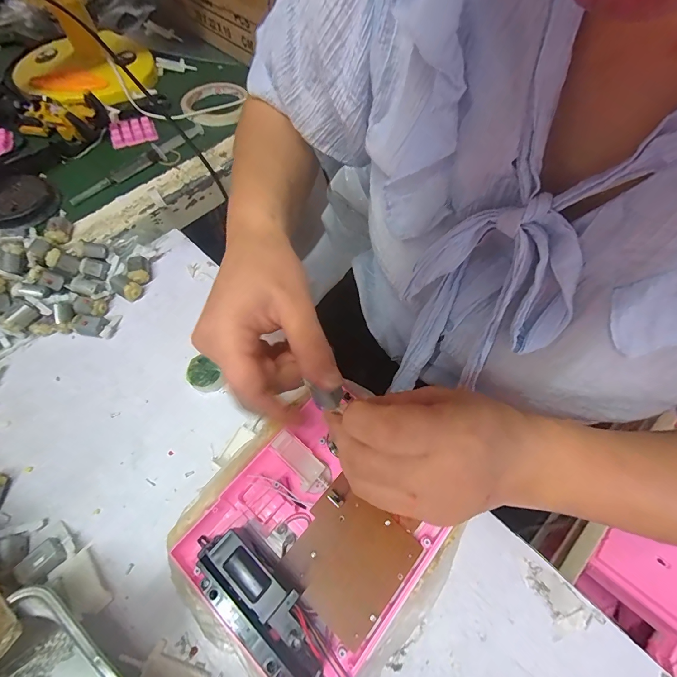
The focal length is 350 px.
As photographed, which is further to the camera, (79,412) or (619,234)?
(79,412)

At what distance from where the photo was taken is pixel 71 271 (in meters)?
0.36

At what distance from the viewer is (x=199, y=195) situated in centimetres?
44.3

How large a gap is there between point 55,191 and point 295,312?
41.2cm

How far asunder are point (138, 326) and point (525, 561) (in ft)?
1.31

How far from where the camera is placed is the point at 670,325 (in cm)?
18.1

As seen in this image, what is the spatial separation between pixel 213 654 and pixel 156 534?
0.09 m

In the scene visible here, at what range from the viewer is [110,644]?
0.23 meters

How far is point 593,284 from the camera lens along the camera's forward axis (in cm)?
19.3

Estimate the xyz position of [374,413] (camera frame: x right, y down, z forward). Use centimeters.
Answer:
(1.6, 3.4, 16.0)

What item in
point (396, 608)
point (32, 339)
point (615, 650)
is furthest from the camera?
point (32, 339)

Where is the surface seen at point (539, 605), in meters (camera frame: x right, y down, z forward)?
(0.146, 0.194, 0.256)

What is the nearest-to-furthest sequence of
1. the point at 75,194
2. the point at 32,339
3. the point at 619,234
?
the point at 619,234 → the point at 32,339 → the point at 75,194

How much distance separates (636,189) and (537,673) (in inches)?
11.99

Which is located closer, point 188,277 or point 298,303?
point 298,303

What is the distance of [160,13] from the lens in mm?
597

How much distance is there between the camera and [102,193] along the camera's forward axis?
0.44 metres

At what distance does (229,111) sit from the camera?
50.7 centimetres

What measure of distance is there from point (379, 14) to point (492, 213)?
0.13 metres

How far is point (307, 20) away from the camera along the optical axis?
0.798ft

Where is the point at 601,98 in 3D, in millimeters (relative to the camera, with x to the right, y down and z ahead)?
(119, -108, 159)

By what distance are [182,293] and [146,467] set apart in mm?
176

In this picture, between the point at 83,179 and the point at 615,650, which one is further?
the point at 83,179
